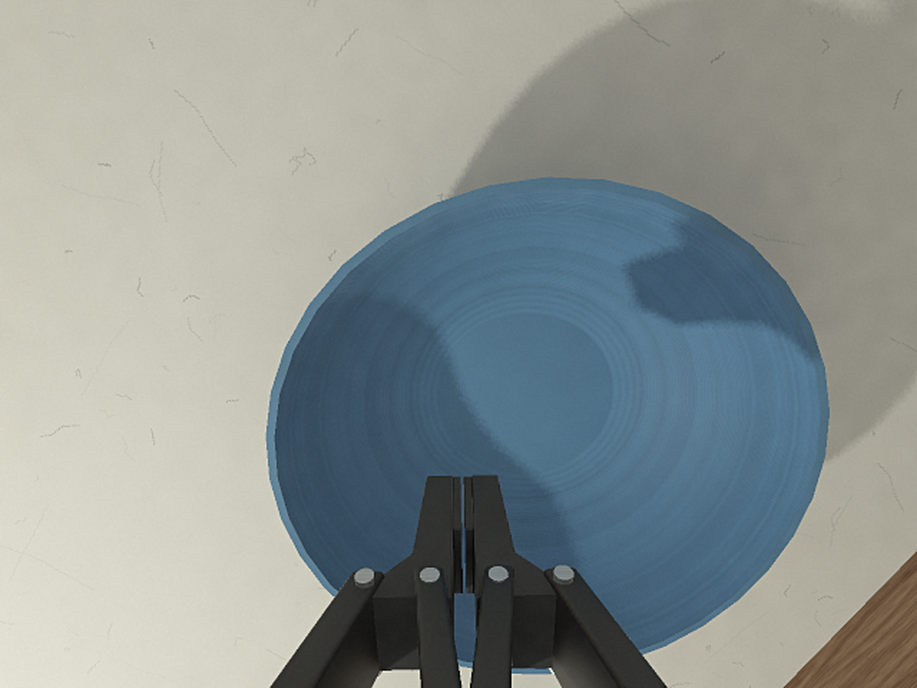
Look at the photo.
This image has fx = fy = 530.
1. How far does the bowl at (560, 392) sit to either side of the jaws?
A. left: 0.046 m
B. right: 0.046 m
B
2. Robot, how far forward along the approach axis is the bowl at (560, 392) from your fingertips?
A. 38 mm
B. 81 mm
B
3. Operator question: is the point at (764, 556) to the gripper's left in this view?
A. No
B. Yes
A
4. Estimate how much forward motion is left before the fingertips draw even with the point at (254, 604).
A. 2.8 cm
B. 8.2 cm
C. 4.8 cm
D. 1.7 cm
B
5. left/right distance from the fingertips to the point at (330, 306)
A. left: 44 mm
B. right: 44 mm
A
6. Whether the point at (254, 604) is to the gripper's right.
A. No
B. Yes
A
